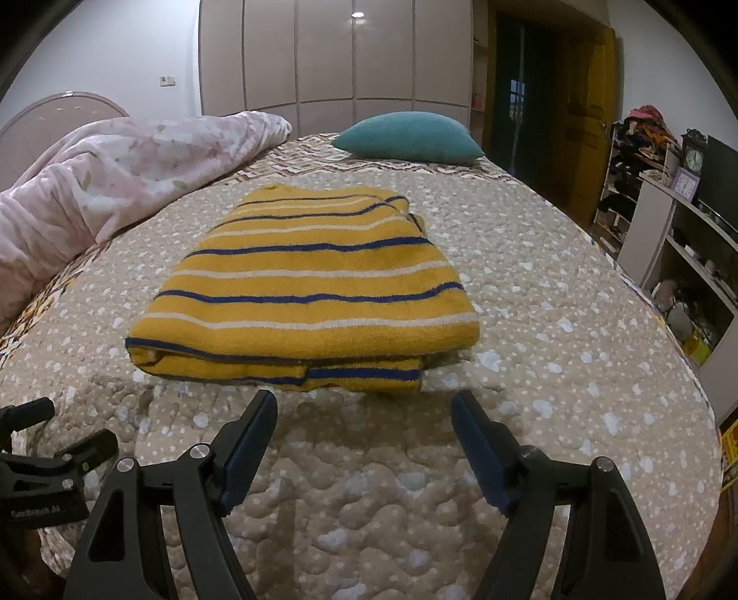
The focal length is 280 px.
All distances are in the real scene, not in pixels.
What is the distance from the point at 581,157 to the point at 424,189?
2489mm

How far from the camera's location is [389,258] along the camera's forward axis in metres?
0.172

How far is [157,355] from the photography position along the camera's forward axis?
15.0 cm

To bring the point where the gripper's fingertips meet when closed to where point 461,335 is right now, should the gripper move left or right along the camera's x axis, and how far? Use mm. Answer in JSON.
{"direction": "right", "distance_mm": 47}

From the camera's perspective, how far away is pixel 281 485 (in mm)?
118

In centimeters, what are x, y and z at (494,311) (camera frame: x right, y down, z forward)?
(10.5, -0.4, 21.3)

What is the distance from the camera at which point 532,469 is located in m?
0.061

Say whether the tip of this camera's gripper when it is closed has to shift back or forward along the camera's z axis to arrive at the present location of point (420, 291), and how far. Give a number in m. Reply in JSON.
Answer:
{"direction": "forward", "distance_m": 0.027}

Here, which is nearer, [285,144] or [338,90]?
[285,144]

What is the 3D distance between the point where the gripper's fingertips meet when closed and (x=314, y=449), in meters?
0.043

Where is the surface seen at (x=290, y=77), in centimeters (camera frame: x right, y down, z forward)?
(-53.0, -172.7, 145.2)

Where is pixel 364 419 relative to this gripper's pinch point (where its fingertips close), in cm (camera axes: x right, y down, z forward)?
(-0.1, 2.0, 1.9)

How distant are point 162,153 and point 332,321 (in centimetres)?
71.1

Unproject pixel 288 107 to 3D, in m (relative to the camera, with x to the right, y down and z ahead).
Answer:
(-0.564, -1.546, 1.628)

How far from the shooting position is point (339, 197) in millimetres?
237

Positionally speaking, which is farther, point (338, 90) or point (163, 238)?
point (338, 90)

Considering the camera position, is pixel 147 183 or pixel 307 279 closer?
pixel 307 279

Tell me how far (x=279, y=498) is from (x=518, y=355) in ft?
0.570

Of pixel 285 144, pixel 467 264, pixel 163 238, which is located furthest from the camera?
pixel 285 144

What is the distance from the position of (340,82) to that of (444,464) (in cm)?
220.3

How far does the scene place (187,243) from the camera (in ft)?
1.119

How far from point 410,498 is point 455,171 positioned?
0.727 metres

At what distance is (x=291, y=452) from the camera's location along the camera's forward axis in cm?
13.2

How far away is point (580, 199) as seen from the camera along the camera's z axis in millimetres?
1803

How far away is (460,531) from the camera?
3.92 inches

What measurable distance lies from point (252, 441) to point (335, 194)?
0.231 meters

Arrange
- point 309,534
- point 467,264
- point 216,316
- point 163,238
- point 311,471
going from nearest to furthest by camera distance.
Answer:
1. point 309,534
2. point 311,471
3. point 216,316
4. point 467,264
5. point 163,238
